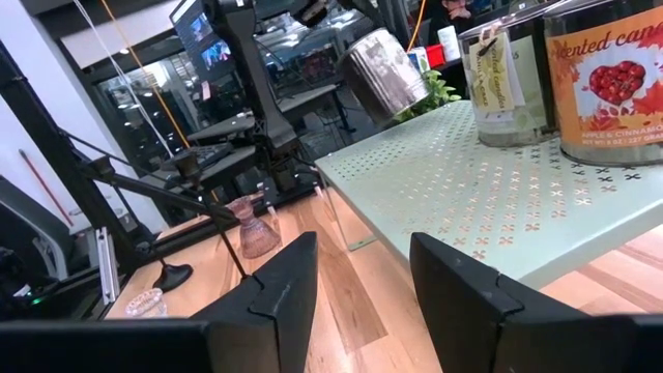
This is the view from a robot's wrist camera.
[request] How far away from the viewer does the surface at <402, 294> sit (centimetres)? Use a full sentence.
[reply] From where the picture was taken, the surface at <402, 294> is about 35.5 centimetres away.
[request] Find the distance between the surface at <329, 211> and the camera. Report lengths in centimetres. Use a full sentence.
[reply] The surface at <329, 211> has a depth from the camera of 61.0 centimetres.
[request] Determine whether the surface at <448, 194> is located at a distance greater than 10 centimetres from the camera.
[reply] Yes.
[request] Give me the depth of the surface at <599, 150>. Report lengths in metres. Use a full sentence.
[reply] In this image, the depth of the surface at <599, 150> is roughly 0.190 metres.
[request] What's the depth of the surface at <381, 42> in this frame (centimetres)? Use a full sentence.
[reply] Looking through the camera, the surface at <381, 42> is about 36.9 centimetres away.
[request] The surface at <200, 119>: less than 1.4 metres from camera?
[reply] No.
